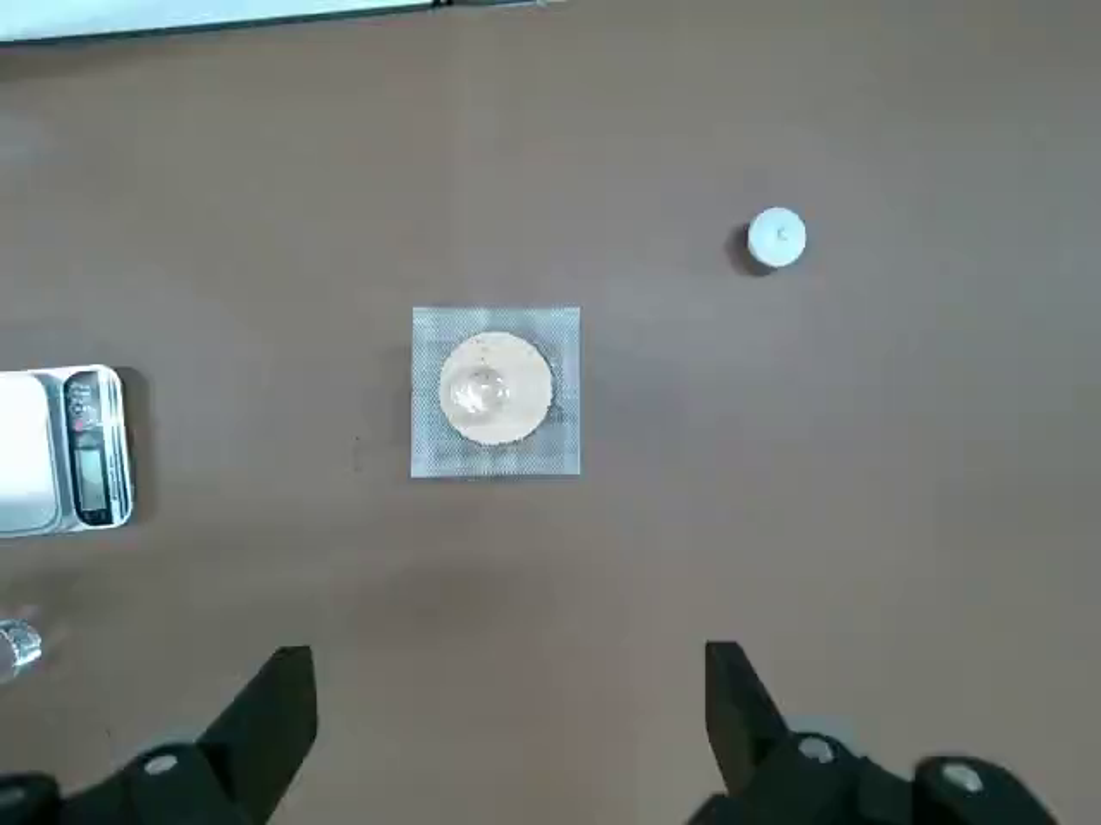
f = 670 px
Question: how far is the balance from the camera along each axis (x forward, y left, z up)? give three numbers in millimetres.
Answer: (590, 434, -60)

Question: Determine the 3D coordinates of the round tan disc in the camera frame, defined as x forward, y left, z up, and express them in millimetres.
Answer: (490, 43, 28)

